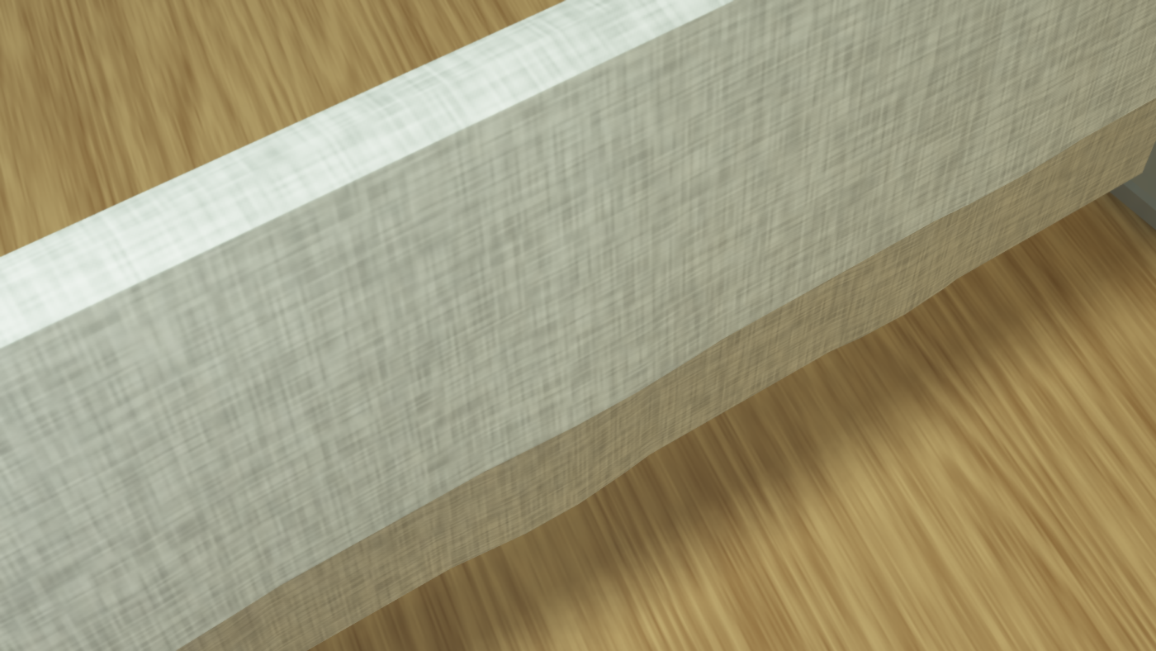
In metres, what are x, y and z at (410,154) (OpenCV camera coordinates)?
(-0.028, -0.029, 0.266)

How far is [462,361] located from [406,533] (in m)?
0.095

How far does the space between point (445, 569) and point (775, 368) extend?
109 mm

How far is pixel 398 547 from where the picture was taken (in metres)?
0.397

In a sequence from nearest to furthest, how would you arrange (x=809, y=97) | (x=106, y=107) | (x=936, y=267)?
(x=809, y=97) → (x=936, y=267) → (x=106, y=107)

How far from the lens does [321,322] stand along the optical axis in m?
0.281

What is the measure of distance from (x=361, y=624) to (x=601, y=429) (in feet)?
0.419

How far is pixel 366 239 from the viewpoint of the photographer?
0.897 ft

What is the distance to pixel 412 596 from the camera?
49.9 centimetres

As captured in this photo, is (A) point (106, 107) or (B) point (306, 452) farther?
(A) point (106, 107)

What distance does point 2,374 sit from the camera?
246 millimetres

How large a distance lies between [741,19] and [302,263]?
3.66 inches

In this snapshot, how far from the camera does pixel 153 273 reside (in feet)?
0.823

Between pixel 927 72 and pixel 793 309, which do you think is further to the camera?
pixel 793 309

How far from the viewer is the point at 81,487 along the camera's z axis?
10.72 inches

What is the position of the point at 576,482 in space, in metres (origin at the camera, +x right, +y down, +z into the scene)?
(0.000, 0.042, 0.423)

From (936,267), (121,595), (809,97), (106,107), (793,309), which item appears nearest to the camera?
(121,595)

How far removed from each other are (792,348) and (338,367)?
0.188 meters

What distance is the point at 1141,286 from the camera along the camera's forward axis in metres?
0.571

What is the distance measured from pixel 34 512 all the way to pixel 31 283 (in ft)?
0.147

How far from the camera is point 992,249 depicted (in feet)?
1.573

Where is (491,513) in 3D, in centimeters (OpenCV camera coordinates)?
(-2.2, 4.8, 41.0)
